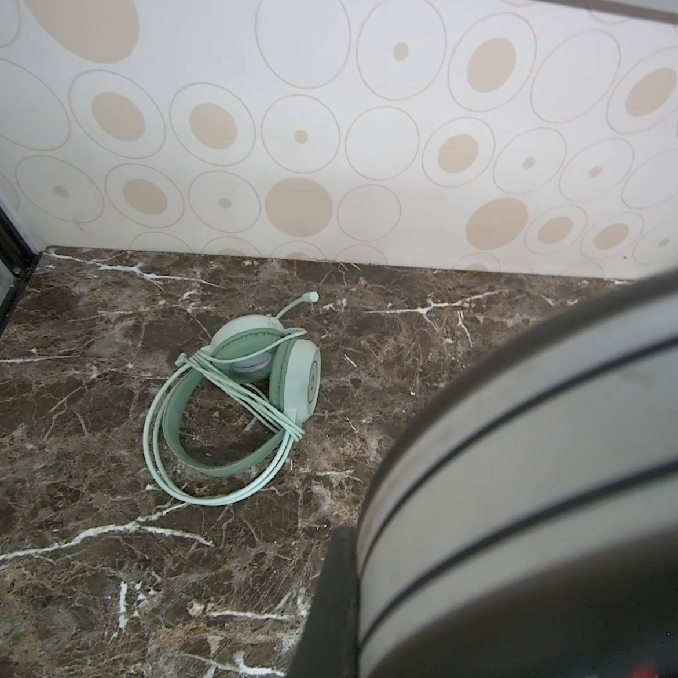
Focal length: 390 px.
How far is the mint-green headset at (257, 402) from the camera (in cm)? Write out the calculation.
True size ≈ 18.3 cm
Edges: (179, 355), (302, 429)
Size in the image = sqrt((302 - 179)^2 + (429 - 355)^2) = 144 px
Depth = focal length * true size / size in the image = 390 * 18.3 / 144 = 49.6 cm
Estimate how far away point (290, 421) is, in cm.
45.2
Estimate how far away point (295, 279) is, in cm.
65.5
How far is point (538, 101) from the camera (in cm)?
50.5
